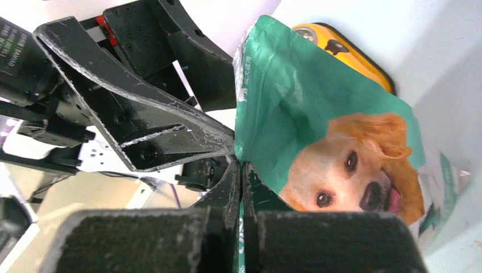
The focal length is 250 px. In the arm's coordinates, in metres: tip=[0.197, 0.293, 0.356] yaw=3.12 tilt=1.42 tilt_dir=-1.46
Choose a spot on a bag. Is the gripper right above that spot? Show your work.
Bag: pixel (328, 139)
Where the gripper would land: (386, 226)
Error right in the image ≈ 0.044 m (as if seen from straight overhead; perspective puts the point's pixel left of the landing spot)
Error up in the image ≈ 0.016 m
Image right, in the arm's axes = (cos(yaw), sin(yaw)) = (cos(3.12), sin(3.12)) = (-1.000, 0.022)
Image up, in the arm's axes = (-sin(yaw), cos(yaw)) = (-0.022, -1.000)
Move = error right × image right + error up × image up = 0.044 × (-1.000, 0.022) + 0.016 × (-0.022, -1.000) = (-0.044, -0.015) m
Goal = tip + move = (0.197, 0.293) + (-0.044, -0.015) = (0.153, 0.278) m
Distance to move = √((-0.044)² + (-0.015)²) = 0.046 m
Lined up (within 0.02 m)? 0.046 ≥ 0.02, so no
